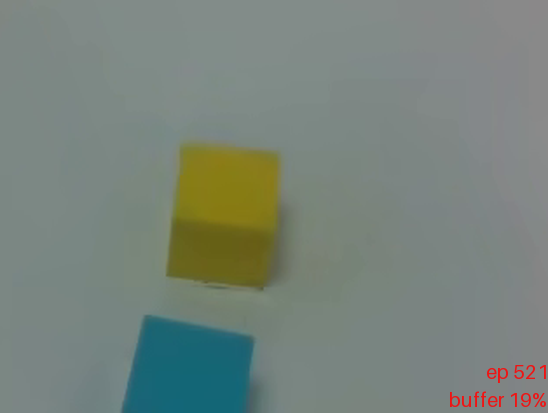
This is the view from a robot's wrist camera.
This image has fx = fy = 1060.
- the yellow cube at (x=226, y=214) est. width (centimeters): 4.1
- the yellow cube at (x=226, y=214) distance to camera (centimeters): 41.3
